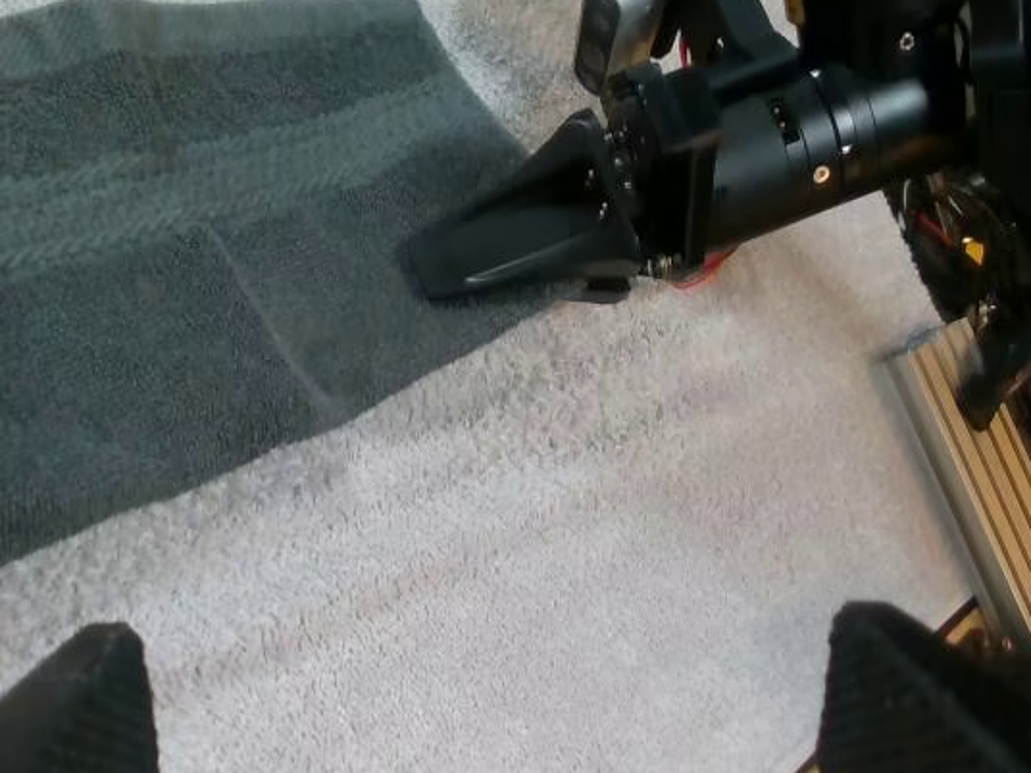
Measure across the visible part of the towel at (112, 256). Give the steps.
True size ≈ 14.4 cm
Endpoints: (25, 13), (195, 485)
Apparent size = √((195 - 25)² + (485 - 13)²) = 502 px
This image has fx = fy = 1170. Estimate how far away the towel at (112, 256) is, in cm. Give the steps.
Depth = focal length × true size / apparent size = 1170 × 14.4 / 502 = 33.6 cm
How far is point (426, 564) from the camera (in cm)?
36.6
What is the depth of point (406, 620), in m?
0.355
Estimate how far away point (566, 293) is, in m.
0.422
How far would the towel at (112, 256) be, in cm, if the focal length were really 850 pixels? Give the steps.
Depth = focal length × true size / apparent size = 850 × 14.4 / 502 = 24.4 cm
